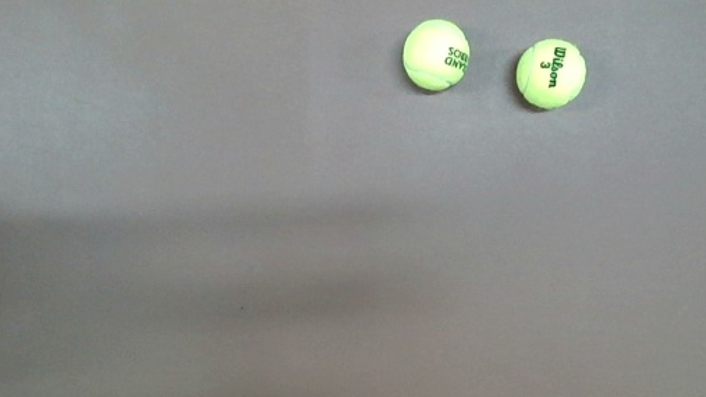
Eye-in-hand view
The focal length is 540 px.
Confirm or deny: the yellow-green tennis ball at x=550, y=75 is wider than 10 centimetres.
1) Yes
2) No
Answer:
2
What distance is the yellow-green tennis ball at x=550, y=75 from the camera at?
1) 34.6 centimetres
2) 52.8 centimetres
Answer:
2
